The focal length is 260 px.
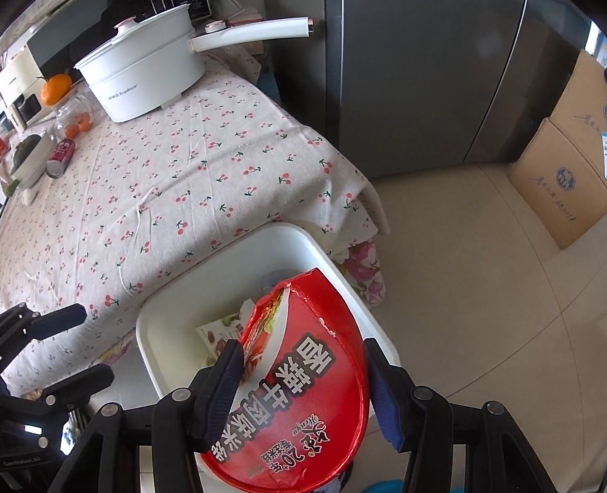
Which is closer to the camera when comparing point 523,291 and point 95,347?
point 95,347

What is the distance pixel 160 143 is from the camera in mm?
313

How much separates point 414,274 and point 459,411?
1.647 feet

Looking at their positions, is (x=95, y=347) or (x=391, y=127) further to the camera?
(x=391, y=127)

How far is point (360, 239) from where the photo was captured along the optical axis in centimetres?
32.5

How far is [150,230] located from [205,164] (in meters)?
0.09

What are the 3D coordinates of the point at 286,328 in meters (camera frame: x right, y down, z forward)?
(-0.007, 0.034, 0.103)

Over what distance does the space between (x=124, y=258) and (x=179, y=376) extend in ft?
0.48

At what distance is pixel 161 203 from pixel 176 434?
254mm

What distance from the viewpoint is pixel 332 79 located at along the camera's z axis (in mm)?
388

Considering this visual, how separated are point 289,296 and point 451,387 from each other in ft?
1.65

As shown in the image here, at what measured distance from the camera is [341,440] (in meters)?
0.08

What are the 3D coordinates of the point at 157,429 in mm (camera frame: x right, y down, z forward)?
(-42, 50, 51)

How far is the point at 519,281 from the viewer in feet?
1.64

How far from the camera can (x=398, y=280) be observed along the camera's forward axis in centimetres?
52.1

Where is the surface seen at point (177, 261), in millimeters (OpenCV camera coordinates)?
(-118, 11, 222)

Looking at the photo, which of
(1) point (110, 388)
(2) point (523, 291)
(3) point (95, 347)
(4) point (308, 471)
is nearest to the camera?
(4) point (308, 471)

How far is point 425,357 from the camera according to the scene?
0.44m

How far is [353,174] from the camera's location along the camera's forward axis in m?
0.27

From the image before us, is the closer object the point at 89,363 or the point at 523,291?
the point at 89,363

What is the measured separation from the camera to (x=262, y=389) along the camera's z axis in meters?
0.10

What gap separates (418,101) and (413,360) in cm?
51.6

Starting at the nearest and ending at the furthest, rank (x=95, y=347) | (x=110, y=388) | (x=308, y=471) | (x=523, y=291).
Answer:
1. (x=308, y=471)
2. (x=95, y=347)
3. (x=110, y=388)
4. (x=523, y=291)
